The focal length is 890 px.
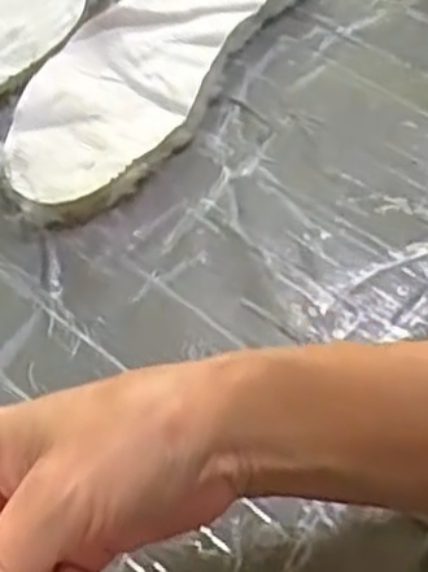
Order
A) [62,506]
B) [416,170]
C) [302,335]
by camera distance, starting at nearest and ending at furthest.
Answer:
1. [62,506]
2. [302,335]
3. [416,170]

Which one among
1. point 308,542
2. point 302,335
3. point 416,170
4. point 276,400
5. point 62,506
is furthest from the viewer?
point 416,170

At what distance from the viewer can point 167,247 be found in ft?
1.488

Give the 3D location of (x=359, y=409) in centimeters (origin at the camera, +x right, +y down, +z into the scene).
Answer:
(4.6, 3.9, 29.5)

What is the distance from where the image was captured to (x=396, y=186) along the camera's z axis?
0.469 meters

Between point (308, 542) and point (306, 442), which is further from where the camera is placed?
point (308, 542)

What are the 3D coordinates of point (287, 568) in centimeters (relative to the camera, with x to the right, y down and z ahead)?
(2.9, 11.4, 37.9)

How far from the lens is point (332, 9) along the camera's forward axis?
529 mm

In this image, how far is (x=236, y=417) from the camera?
11.09 inches

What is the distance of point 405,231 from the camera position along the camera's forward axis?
0.451 metres

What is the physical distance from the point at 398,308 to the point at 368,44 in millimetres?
174

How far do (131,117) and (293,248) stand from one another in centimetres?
11.4

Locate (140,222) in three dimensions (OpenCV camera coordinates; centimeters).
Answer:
(-3.8, -3.3, 46.0)

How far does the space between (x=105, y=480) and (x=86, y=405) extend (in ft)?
0.087

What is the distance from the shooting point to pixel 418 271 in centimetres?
44.1

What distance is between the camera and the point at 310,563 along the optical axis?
0.380 m

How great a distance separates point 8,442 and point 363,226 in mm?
242

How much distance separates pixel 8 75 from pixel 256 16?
148 mm

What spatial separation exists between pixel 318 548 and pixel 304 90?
0.808ft

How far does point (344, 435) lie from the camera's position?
0.296 meters

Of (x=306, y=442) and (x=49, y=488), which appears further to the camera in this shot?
(x=306, y=442)

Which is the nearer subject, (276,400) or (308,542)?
(276,400)

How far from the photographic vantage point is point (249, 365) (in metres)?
0.290
